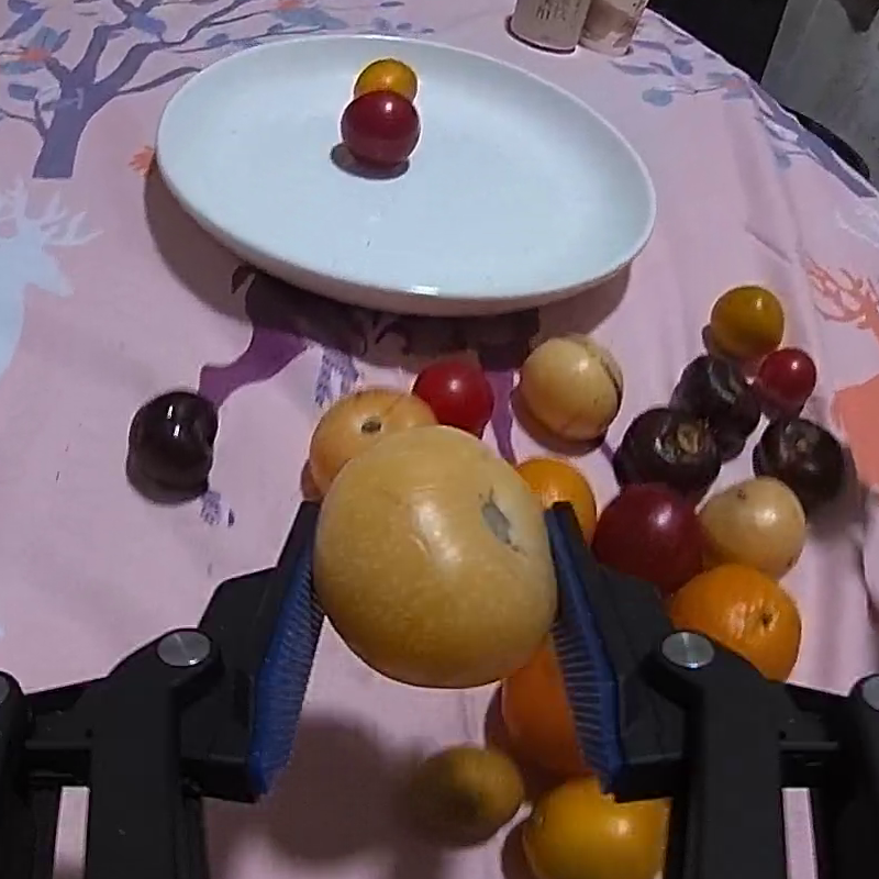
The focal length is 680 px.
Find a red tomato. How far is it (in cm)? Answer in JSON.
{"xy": [457, 392], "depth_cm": 23.5}
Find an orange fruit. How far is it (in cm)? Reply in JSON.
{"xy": [745, 611], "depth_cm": 17.4}
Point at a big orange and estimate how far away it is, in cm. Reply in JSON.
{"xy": [531, 700], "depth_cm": 15.6}
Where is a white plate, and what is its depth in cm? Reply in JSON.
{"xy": [519, 199], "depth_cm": 35.5}
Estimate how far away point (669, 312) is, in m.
0.33
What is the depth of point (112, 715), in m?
0.06
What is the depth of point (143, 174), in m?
0.32
